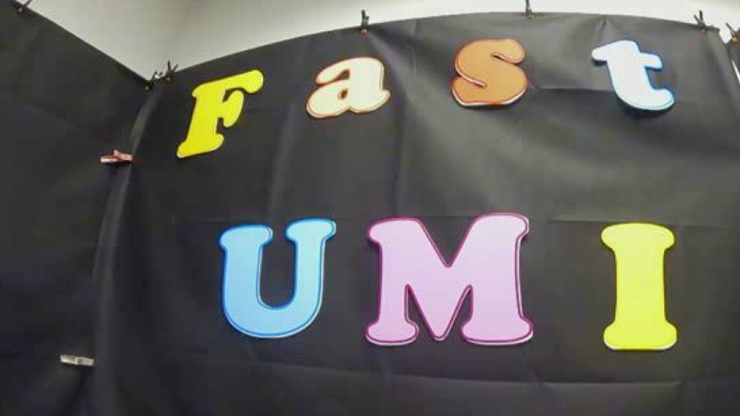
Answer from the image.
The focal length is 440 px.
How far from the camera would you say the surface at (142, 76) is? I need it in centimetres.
178.5 cm
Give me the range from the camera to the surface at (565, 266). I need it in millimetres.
834 mm
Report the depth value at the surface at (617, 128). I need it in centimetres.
92.1 cm
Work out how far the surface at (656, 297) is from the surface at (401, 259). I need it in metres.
0.553 m
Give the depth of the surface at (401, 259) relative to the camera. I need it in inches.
37.8 in
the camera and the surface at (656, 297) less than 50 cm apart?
No
